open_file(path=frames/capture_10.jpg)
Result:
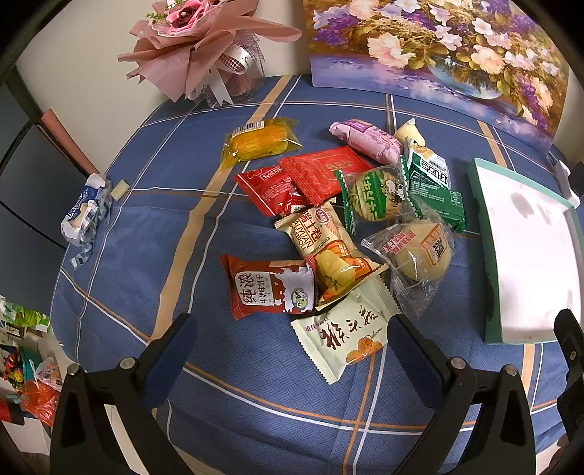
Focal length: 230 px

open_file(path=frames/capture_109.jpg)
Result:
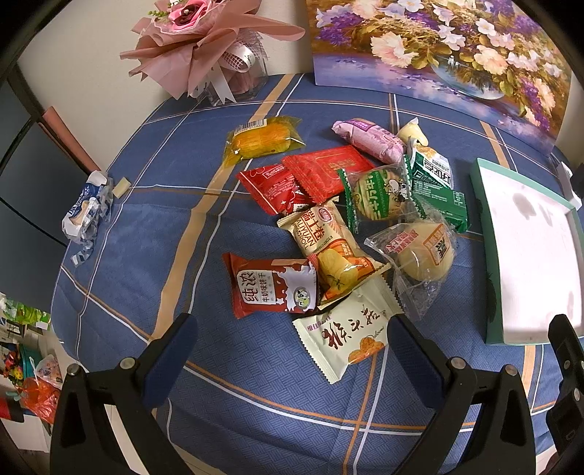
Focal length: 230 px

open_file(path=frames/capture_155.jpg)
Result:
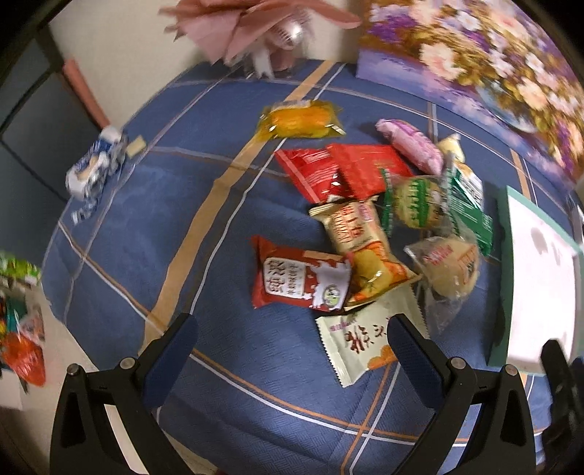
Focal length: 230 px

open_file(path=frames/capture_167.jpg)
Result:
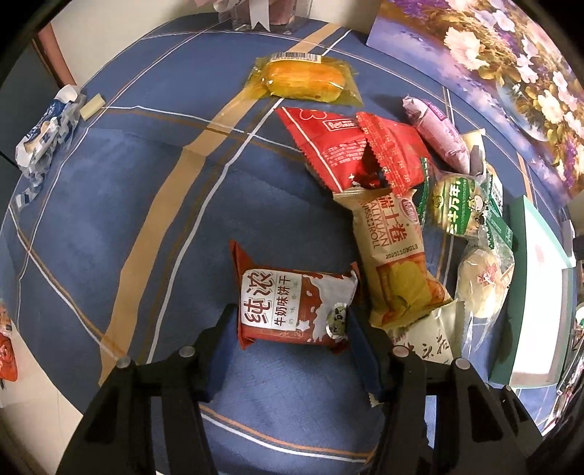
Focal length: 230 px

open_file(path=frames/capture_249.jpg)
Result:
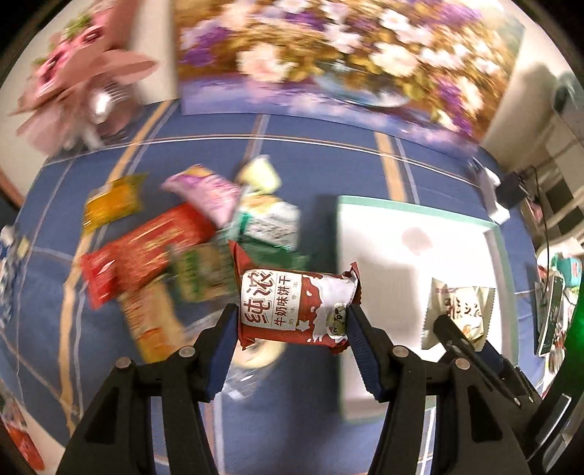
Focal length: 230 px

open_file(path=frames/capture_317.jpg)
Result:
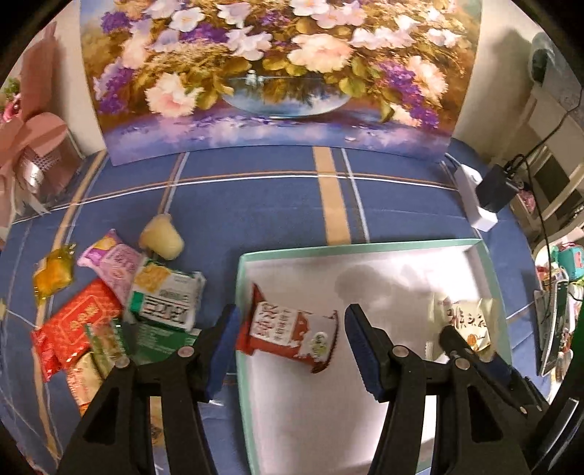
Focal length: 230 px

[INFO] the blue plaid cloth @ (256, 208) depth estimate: 250 mm.
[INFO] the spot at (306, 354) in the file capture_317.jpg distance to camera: 157 mm.
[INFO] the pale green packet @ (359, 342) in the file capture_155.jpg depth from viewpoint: 158 mm.
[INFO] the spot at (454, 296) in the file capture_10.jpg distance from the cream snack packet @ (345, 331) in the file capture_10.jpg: 121 mm.
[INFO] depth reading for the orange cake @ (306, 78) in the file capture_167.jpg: 159 mm.
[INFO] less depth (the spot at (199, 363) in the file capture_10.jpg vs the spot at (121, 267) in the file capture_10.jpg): The spot at (199, 363) in the file capture_10.jpg.
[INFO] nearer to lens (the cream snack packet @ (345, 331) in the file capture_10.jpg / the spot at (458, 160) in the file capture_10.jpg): The cream snack packet @ (345, 331) in the file capture_10.jpg.
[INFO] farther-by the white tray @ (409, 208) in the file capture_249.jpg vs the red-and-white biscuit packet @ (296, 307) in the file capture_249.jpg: 136 mm.
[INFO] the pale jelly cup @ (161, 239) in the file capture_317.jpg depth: 195 mm.
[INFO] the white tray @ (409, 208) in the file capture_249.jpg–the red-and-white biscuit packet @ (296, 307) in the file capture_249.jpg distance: 213 mm.
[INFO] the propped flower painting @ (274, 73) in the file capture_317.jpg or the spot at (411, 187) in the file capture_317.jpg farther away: The spot at (411, 187) in the file capture_317.jpg.
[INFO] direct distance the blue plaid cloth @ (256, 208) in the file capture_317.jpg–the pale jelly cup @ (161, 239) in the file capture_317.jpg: 111 mm.
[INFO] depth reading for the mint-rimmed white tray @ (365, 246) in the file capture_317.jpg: 201 mm.
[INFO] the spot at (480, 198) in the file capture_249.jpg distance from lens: 311 mm.
